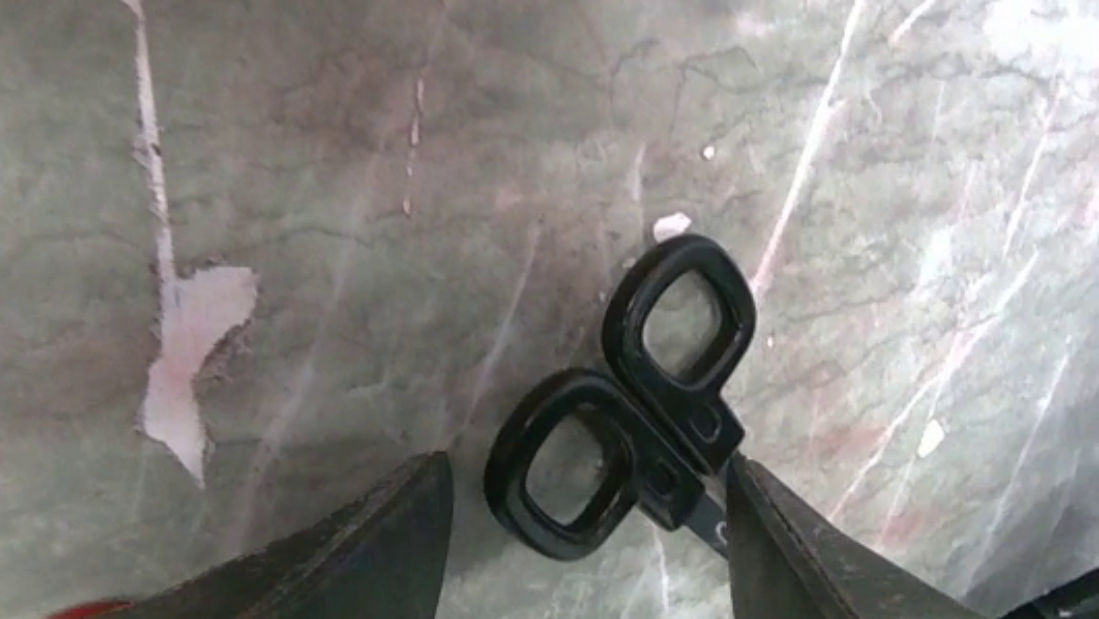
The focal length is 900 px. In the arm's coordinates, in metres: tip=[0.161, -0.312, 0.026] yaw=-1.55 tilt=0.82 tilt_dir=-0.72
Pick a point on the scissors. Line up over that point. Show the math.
Scissors: pixel (652, 410)
Where the gripper would land: (541, 446)
Gap right in the picture ≈ 0.023 m
Gap up in the picture ≈ 0.002 m
Picture right, in the arm's axes = (cos(yaw), sin(yaw)) = (cos(-1.55), sin(-1.55)) = (0.021, -1.000)
Picture up, in the arm's axes = (-sin(yaw), cos(yaw)) = (1.000, 0.021)
Move = gap right · picture right + gap up · picture up = 0.023 · (0.021, -1.000) + 0.002 · (1.000, 0.021) = (0.002, -0.023) m
New position = tip + move = (0.161, -0.312) + (0.002, -0.023) = (0.163, -0.335) m
Distance to move = √(0.002² + (-0.023)²) = 0.023 m
Lined up before moving (within 0.02 m)? 0.023 ≥ 0.02, so no
